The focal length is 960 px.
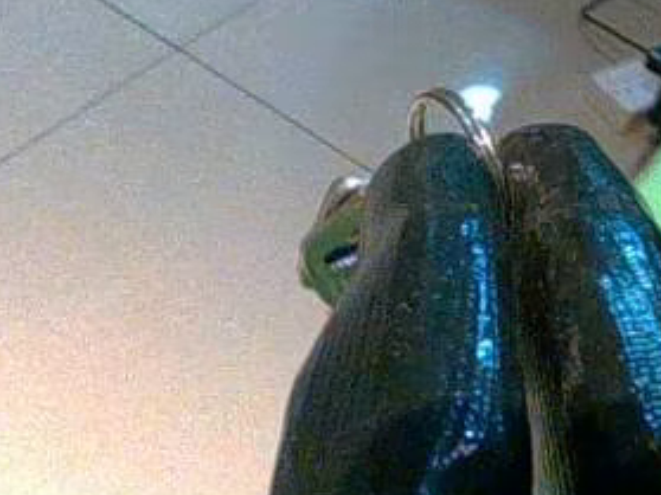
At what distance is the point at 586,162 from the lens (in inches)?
3.46

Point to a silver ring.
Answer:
(456, 112)

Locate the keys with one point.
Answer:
(347, 226)

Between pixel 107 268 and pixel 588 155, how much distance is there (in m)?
0.910

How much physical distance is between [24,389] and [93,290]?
11.0cm

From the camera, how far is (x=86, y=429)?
0.879 meters

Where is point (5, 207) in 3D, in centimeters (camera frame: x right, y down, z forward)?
(-32.5, -4.3, 100.6)

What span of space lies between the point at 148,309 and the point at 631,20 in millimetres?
732

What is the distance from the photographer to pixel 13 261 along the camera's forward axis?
97.0 centimetres

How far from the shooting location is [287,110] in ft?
3.616

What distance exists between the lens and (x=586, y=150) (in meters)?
0.093

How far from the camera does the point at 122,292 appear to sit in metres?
0.954

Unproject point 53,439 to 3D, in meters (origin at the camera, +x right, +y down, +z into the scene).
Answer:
(-0.234, 0.160, 0.872)

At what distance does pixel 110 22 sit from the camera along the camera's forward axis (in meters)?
1.174

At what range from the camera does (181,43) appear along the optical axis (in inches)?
45.61
